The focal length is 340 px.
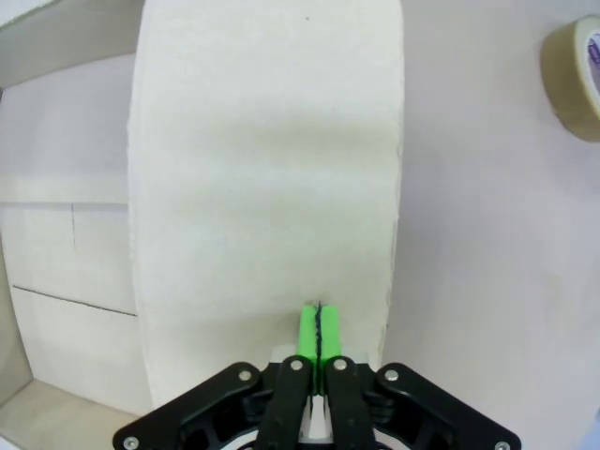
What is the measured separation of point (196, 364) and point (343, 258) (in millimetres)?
85

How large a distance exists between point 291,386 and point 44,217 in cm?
29.3

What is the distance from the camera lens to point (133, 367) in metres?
0.271

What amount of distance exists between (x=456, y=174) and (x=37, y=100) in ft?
1.230

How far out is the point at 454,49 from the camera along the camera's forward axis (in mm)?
210

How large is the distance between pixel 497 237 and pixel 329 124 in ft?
0.613

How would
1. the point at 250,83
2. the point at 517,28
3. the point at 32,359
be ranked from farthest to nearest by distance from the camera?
the point at 32,359
the point at 517,28
the point at 250,83

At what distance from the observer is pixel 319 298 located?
0.137 m

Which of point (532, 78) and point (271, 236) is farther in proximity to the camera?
point (532, 78)

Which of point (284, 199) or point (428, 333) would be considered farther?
point (428, 333)

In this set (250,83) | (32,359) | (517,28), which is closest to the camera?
(250,83)

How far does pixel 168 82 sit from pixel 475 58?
0.732 ft

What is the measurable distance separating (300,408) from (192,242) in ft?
0.262

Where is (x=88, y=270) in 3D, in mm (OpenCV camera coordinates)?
(-189, 33, 256)

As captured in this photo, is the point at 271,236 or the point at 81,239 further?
the point at 81,239

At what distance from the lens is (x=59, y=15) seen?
133 mm

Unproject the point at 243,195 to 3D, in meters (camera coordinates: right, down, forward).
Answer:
(-0.022, -0.015, 0.129)

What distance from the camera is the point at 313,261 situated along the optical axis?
5.30 inches

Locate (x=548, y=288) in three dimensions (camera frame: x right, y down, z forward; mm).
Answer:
(222, 49, 238)

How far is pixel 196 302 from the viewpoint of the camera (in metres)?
0.138

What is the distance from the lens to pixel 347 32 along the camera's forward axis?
118mm

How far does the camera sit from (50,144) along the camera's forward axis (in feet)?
0.777

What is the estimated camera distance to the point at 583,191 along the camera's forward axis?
0.221m
